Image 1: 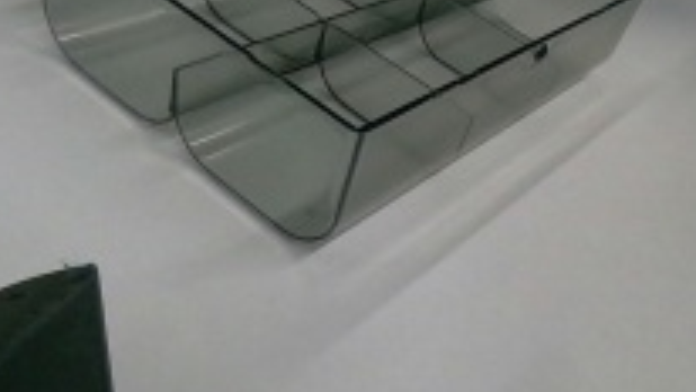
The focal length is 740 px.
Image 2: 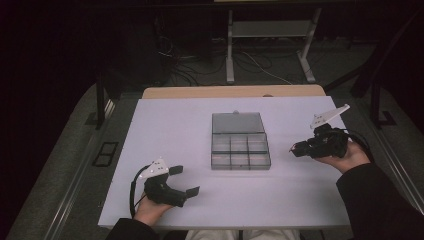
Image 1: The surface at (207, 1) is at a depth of 28.2 centimeters.
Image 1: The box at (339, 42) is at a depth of 26.3 centimeters.
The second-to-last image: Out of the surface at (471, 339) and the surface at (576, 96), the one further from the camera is the surface at (576, 96).
